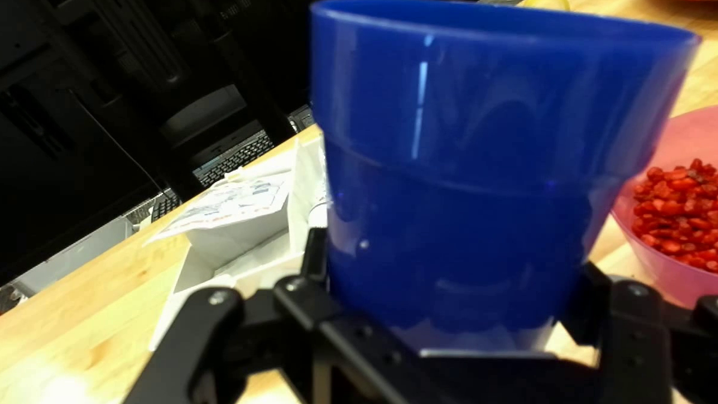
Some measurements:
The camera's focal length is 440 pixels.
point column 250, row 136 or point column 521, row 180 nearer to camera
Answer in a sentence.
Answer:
For point column 250, row 136 versus point column 521, row 180, closer to the camera is point column 521, row 180.
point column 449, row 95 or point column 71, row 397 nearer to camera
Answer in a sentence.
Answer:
For point column 449, row 95 versus point column 71, row 397, closer to the camera is point column 449, row 95.
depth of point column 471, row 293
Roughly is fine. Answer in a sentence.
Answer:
Point column 471, row 293 appears at a camera distance of 105 mm.
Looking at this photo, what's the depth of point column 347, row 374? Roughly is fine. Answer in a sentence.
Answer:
Relative to the camera, point column 347, row 374 sits at a depth of 86 mm.
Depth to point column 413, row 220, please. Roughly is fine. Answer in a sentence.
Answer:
From the lens, point column 413, row 220 is about 97 mm away.
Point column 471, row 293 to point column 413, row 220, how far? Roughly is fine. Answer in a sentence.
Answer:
The distance of point column 471, row 293 from point column 413, row 220 is about 24 mm.
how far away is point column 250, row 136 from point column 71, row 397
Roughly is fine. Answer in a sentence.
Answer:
The real-world distance between point column 71, row 397 and point column 250, row 136 is approximately 828 mm.
